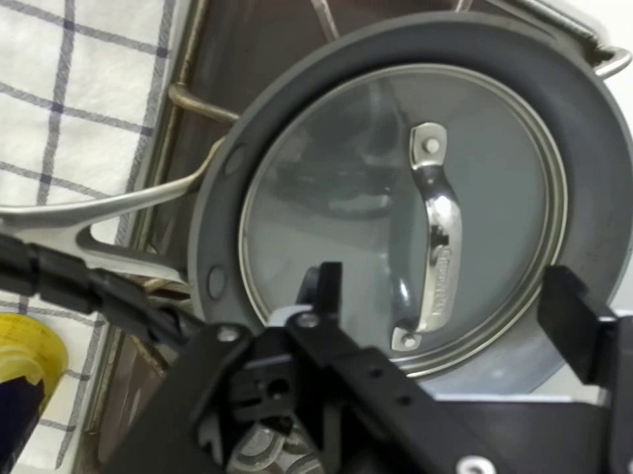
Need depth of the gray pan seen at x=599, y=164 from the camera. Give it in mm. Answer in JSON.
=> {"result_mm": 218}
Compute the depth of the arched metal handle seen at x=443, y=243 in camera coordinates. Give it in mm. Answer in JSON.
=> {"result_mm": 213}
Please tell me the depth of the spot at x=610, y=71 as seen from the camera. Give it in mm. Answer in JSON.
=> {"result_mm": 232}
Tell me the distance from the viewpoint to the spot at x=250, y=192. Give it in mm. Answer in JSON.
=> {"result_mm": 218}
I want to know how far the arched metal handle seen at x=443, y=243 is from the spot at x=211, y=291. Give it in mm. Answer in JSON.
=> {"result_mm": 105}
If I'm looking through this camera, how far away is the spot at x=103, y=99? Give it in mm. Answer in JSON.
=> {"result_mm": 235}
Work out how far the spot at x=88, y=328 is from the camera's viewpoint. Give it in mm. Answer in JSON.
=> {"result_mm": 282}
